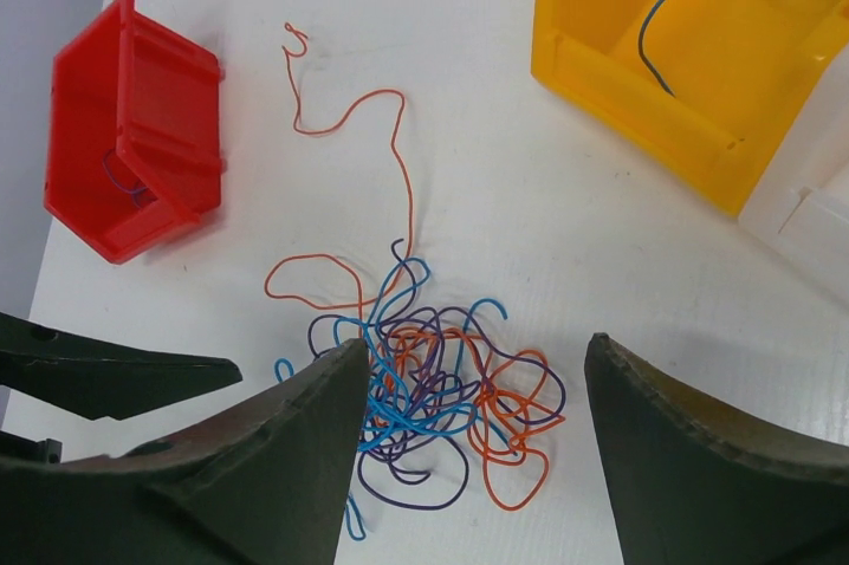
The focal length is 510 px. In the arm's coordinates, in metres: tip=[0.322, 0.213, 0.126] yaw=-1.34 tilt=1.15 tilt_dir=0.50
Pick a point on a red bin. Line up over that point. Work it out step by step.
Red bin: pixel (135, 168)
Going straight down, the gripper lands at: (599, 362)
Offset right in the image ≈ -0.298 m
Offset up in the image ≈ 0.138 m
Image right, in the arm's axes = (cos(yaw), sin(yaw)) = (cos(-1.34), sin(-1.34)) = (0.229, -0.973)
Image up, in the arm's axes = (-sin(yaw), cos(yaw)) = (0.973, 0.229)
Move = offset right × image right + offset up × image up = -0.298 × (0.229, -0.973) + 0.138 × (0.973, 0.229) = (0.066, 0.322) m
Goal = tip + move = (0.322, 0.213) + (0.066, 0.322) = (0.388, 0.535) m
Distance to move = √(0.066² + 0.322²) = 0.329 m
Lined up to begin with (within 0.02 m)? 0.329 ≥ 0.02, so no
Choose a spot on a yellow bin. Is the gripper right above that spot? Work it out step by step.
Yellow bin: pixel (740, 51)
Going straight down, the gripper lands at: (599, 362)
Offset right in the image ≈ 0.073 m
Offset up in the image ≈ 0.138 m
Image right, in the arm's axes = (cos(yaw), sin(yaw)) = (cos(-1.34), sin(-1.34)) = (0.229, -0.973)
Image up, in the arm's axes = (-sin(yaw), cos(yaw)) = (0.973, 0.229)
Move = offset right × image right + offset up × image up = 0.073 × (0.229, -0.973) + 0.138 × (0.973, 0.229) = (0.151, -0.039) m
Goal = tip + move = (0.322, 0.213) + (0.151, -0.039) = (0.473, 0.174) m
Distance to move = √(0.151² + (-0.039)²) = 0.156 m
Lined up (within 0.02 m)? 0.156 ≥ 0.02, so no
